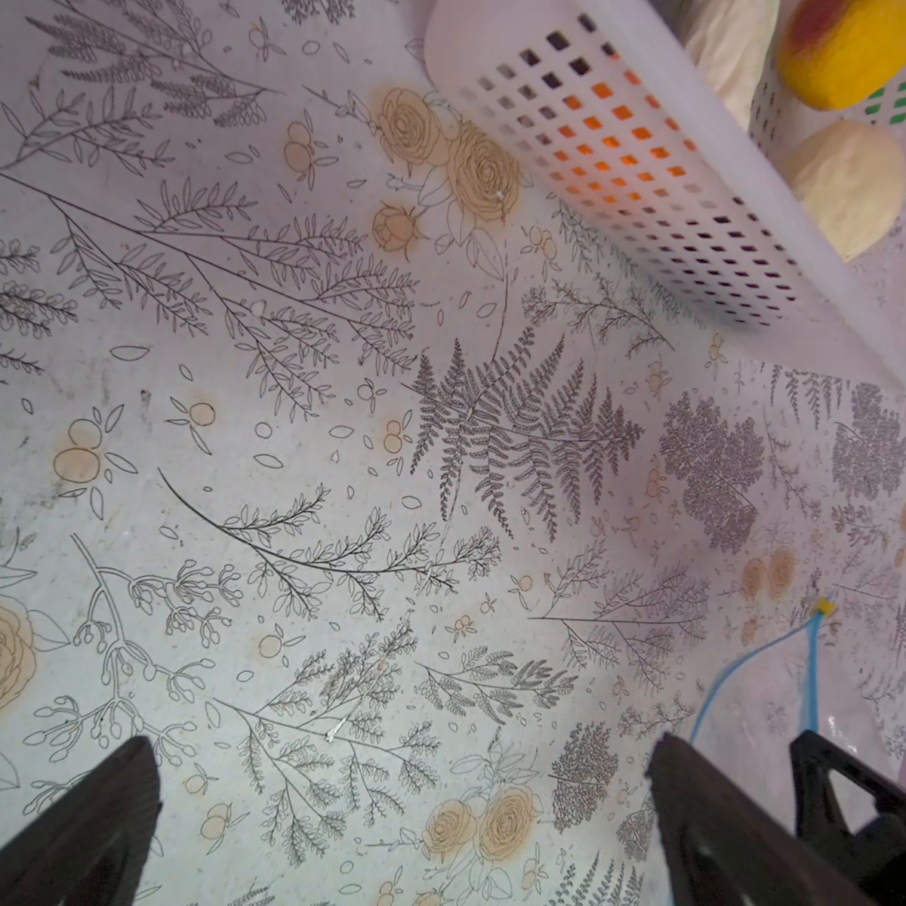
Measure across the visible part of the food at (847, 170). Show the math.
True size ≈ 6.2 cm
Edges: (820, 130), (887, 229)
Apparent size = sqrt((887 - 820)^2 + (229 - 130)^2) = 120 px
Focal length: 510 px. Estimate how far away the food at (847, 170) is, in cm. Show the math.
Distance = focal length * true size / apparent size = 510 * 6.2 / 120 = 26.4 cm
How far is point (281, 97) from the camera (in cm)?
18.6
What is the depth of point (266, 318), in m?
0.192
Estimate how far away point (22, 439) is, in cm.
15.9
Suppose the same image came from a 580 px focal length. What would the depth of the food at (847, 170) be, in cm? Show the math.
Distance = focal length * true size / apparent size = 580 * 6.2 / 120 = 30.0 cm
